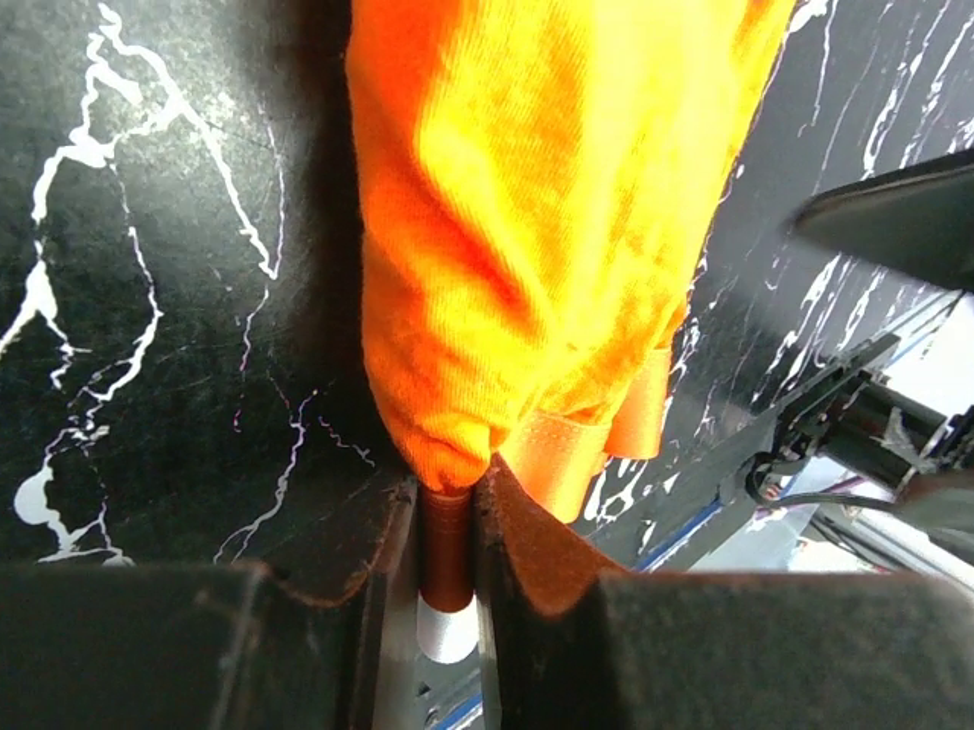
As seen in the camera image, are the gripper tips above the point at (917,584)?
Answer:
yes
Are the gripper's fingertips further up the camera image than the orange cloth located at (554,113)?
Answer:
no
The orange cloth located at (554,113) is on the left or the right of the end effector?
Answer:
right
